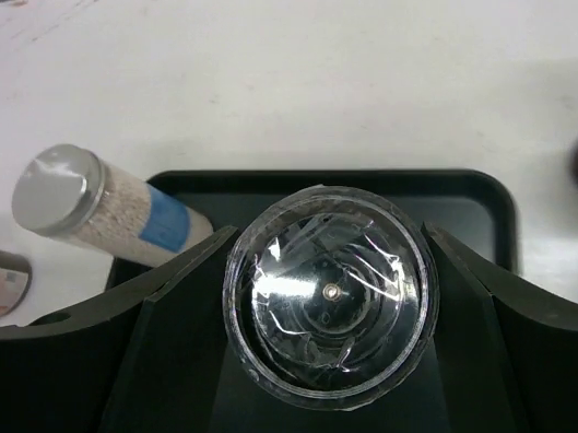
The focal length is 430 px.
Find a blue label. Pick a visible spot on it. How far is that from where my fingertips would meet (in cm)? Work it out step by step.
Where the fingertips would meet: at (330, 234), depth ≈ 14.9 cm
Blue label: at (166, 229), depth ≈ 32.5 cm
Ahead = object depth - fingertip depth = 32.5 - 14.9 = 17.6 cm
Right of the fingertips ≈ -13.1 cm
Down from the fingertips ≈ 1.9 cm
Total distance = sqrt(ahead^2 + right^2 + down^2) = sqrt(17.6^2 + (-13.1)^2 + 1.9^2) = 22.0 cm
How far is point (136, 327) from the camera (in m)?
0.07
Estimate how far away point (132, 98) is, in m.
0.49
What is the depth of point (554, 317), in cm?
6.9
